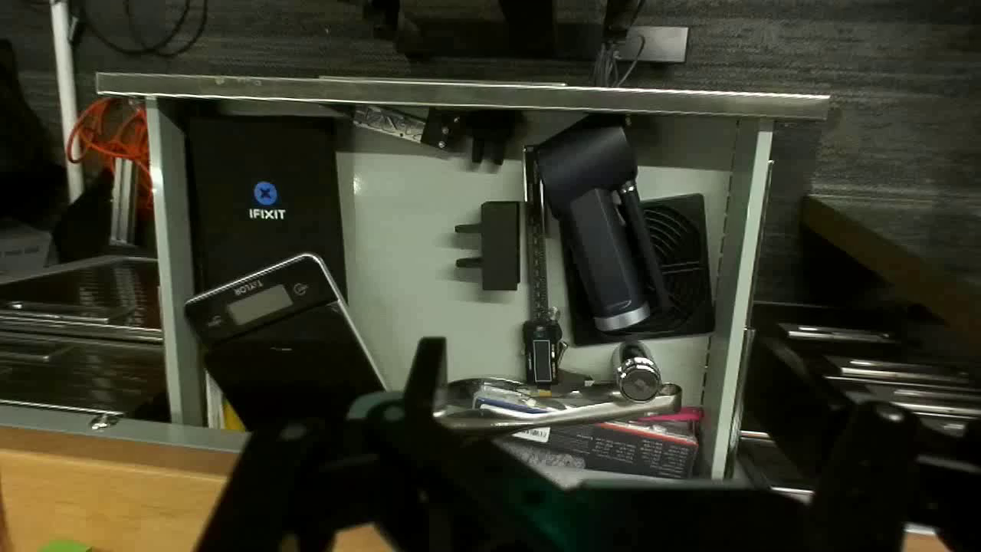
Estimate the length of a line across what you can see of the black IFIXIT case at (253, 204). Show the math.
True size: about 14.0 cm
Edge pixels: (190, 208), (339, 199)
Size in the image = sqrt((339 - 190)^2 + (208 - 199)^2) = 149 px
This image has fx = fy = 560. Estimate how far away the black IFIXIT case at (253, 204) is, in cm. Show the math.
Depth = focal length * true size / size in the image = 560 * 14.0 / 149 = 52.6 cm
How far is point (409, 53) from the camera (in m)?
1.255
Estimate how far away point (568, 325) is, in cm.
53.0
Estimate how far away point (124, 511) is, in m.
0.454
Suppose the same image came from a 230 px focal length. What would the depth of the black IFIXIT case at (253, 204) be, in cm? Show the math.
Depth = focal length * true size / size in the image = 230 * 14.0 / 149 = 21.6 cm
